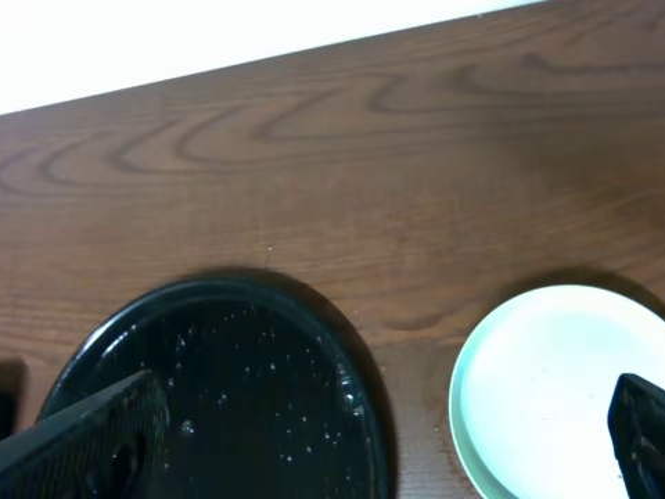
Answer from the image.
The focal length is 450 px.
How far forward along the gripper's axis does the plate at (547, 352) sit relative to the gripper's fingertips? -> 220mm
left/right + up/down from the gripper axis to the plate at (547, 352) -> right by 131mm, down by 154mm
